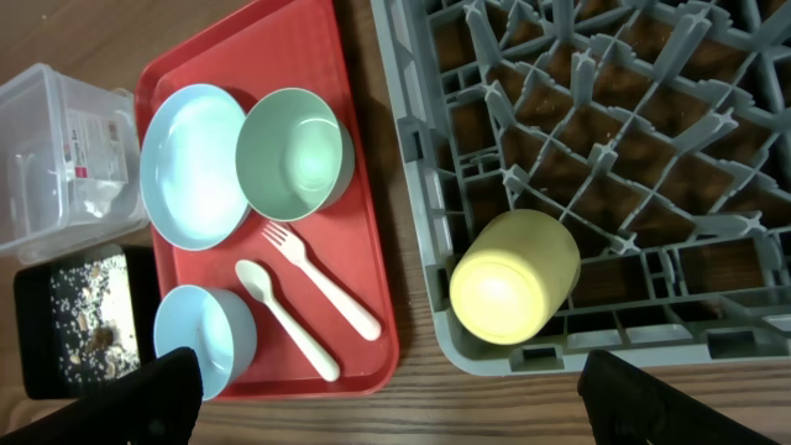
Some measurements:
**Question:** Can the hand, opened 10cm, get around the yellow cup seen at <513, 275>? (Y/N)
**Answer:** Y

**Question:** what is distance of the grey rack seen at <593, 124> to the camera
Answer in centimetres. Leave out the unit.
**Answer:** 29.4

